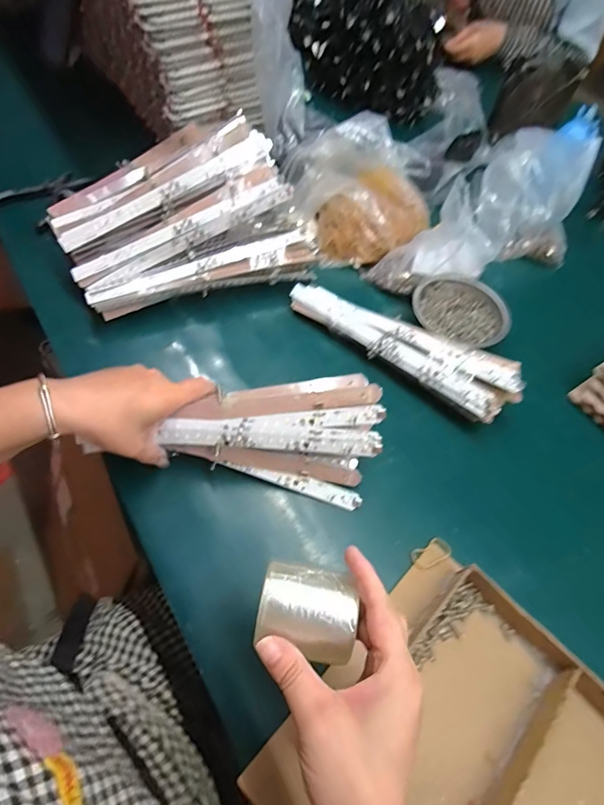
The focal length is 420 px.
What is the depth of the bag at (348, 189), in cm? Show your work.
Edges: (321, 132), (382, 258)
True size ≈ 21.3 cm
Apparent size = √((382 - 321)² + (258 - 132)²) = 140 px
Depth = focal length × true size / apparent size = 420 × 21.3 / 140 = 63.9 cm
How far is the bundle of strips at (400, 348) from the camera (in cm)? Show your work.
Edges: (291, 307), (522, 394)
True size ≈ 31.1 cm
Apparent size = √((522 - 291)² + (394 - 307)²) = 247 px
Depth = focal length × true size / apparent size = 420 × 31.1 / 247 = 52.9 cm
